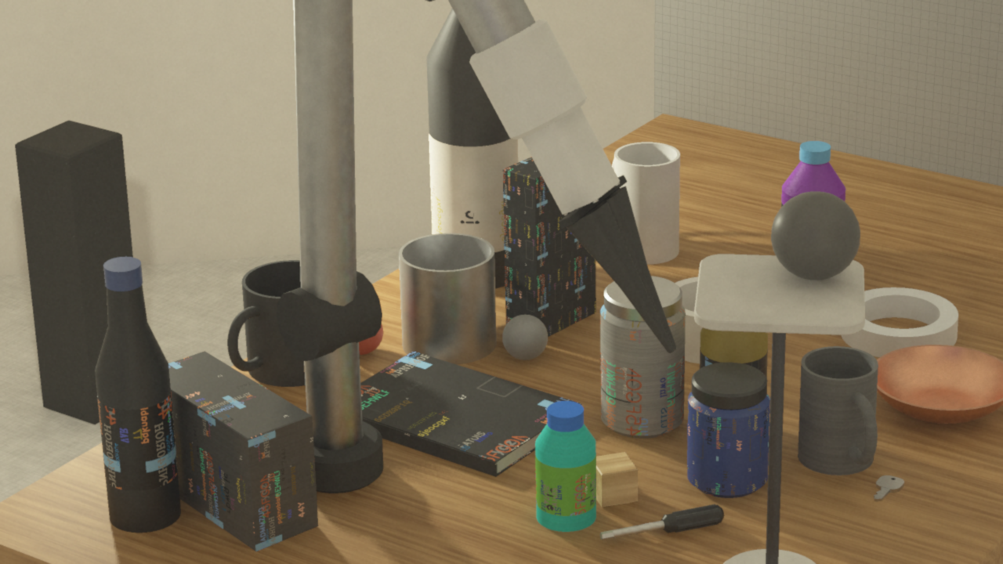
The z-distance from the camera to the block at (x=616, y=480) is 2.05 metres.
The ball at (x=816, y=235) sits 1.81 metres from the camera.
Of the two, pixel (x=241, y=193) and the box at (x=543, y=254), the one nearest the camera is the box at (x=543, y=254).
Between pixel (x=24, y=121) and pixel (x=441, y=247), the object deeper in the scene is pixel (x=24, y=121).
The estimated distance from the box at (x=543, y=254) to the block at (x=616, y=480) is 0.33 metres.
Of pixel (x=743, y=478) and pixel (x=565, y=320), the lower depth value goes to pixel (x=743, y=478).
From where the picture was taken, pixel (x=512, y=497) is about 2.08 metres away.
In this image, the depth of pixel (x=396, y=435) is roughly 2.17 metres.
